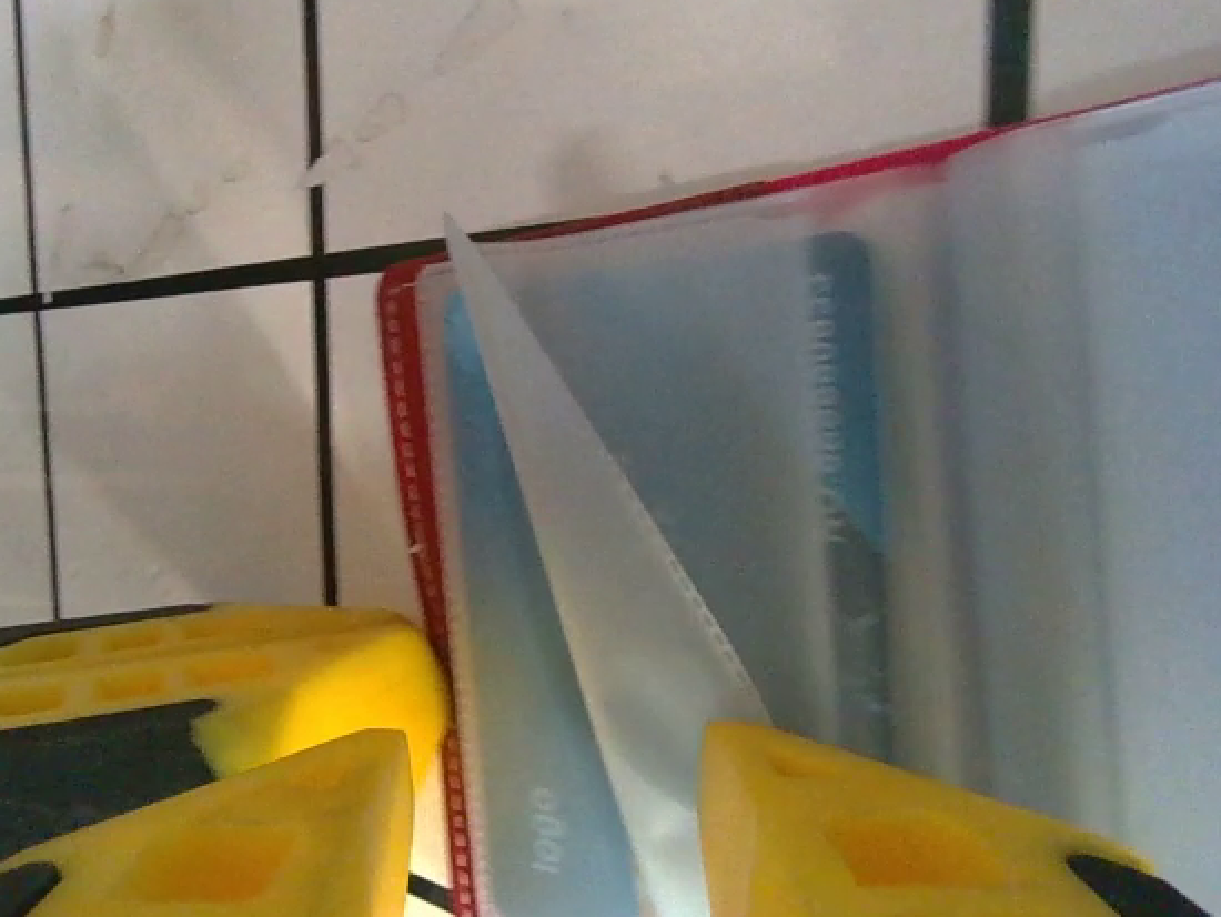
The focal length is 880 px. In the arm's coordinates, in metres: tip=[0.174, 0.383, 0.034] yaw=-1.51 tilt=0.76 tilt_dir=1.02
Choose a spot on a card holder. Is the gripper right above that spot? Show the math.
Card holder: pixel (405, 420)
Spot straight below the gripper: (595, 750)
Offset right in the image ≈ -0.034 m
Offset up in the image ≈ 0.037 m
Image right, in the arm's axes = (cos(yaw), sin(yaw)) = (cos(-1.51), sin(-1.51)) = (0.061, -0.998)
Image up, in the arm's axes = (-sin(yaw), cos(yaw)) = (0.998, 0.061)
Move = offset right · image right + offset up · image up = -0.034 · (0.061, -0.998) + 0.037 · (0.998, 0.061) = (0.035, 0.036) m
Goal = tip + move = (0.174, 0.383) + (0.035, 0.036) = (0.209, 0.419) m
Distance to move = √(0.035² + 0.036²) = 0.050 m
Lined up (within 0.02 m)? 0.050 ≥ 0.02, so no
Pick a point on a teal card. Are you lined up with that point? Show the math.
Teal card: pixel (844, 442)
Spot straight below the gripper: (595, 750)
Offset right in the image ≈ 0.027 m
Offset up in the image ≈ 0.034 m
Image right, in the arm's axes = (cos(yaw), sin(yaw)) = (cos(-1.51), sin(-1.51)) = (0.061, -0.998)
Image up, in the arm's axes = (-sin(yaw), cos(yaw)) = (0.998, 0.061)
Move = offset right · image right + offset up · image up = 0.027 · (0.061, -0.998) + 0.034 · (0.998, 0.061) = (0.036, -0.025) m
Goal = tip + move = (0.174, 0.383) + (0.036, -0.025) = (0.210, 0.358) m
Distance to move = √(0.036² + (-0.025)²) = 0.044 m
Lined up (within 0.02 m)? 0.044 ≥ 0.02, so no
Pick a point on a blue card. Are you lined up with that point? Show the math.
Blue card: pixel (529, 787)
Spot straight below the gripper: (595, 750)
Offset right in the image ≈ -0.013 m
Offset up in the image ≈ -0.009 m
Image right, in the arm's axes = (cos(yaw), sin(yaw)) = (cos(-1.51), sin(-1.51)) = (0.061, -0.998)
Image up, in the arm's axes = (-sin(yaw), cos(yaw)) = (0.998, 0.061)
Move = offset right · image right + offset up · image up = -0.013 · (0.061, -0.998) + (-0.009) · (0.998, 0.061) = (-0.010, 0.012) m
Goal = tip + move = (0.174, 0.383) + (-0.010, 0.012) = (0.164, 0.395) m
Distance to move = √((-0.010)² + 0.012²) = 0.016 m
Lined up (within 0.02 m)? 0.016 < 0.02, so yes
